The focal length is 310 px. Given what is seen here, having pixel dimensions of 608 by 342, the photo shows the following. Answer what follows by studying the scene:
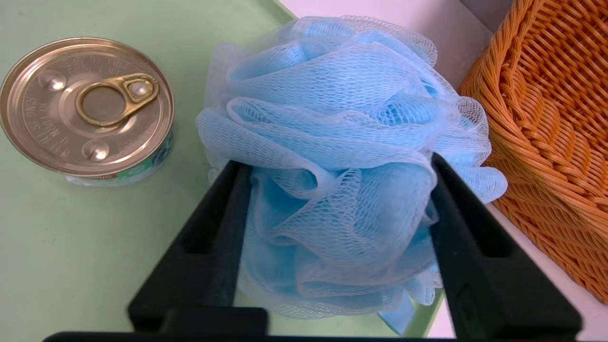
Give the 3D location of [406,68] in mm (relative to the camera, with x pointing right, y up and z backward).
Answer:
(38, 39, -116)

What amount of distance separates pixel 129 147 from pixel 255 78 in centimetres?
6.7

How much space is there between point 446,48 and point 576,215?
177 millimetres

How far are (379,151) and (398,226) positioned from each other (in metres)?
0.024

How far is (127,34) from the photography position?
0.600ft

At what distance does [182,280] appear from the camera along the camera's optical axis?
0.231ft

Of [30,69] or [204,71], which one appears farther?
[204,71]

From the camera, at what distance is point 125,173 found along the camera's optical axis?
14.1 cm

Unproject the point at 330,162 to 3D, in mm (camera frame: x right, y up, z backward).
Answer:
(8, 4, -100)

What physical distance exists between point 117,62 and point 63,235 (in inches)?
3.46

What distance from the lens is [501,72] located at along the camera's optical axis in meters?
0.157

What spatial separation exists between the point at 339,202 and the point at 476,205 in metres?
0.041

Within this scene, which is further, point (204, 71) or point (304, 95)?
point (204, 71)

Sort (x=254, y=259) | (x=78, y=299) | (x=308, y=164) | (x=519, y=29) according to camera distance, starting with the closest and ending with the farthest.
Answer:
1. (x=308, y=164)
2. (x=254, y=259)
3. (x=78, y=299)
4. (x=519, y=29)

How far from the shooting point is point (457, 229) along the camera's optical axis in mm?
86

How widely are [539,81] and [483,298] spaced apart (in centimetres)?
29.5

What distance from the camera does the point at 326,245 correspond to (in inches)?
3.87

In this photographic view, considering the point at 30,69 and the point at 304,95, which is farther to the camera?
the point at 30,69

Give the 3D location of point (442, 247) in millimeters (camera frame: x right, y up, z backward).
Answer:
(42, -23, -95)

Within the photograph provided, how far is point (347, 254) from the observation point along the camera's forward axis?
3.82 inches

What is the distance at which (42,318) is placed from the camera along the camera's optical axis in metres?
0.139

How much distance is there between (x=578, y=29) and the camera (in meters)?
0.248

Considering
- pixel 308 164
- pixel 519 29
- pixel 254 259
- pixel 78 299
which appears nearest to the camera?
pixel 308 164
